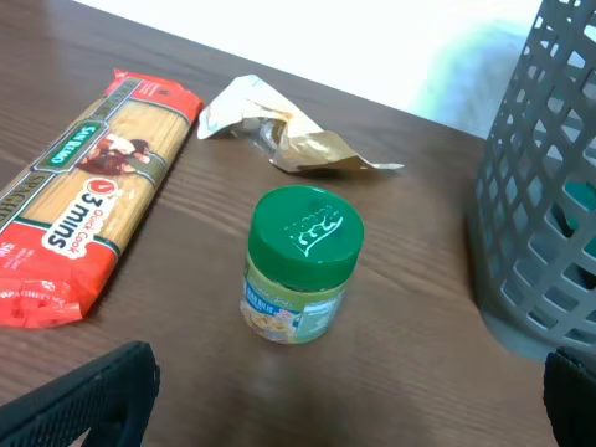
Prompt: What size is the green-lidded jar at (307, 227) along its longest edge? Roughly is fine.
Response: 4 in.

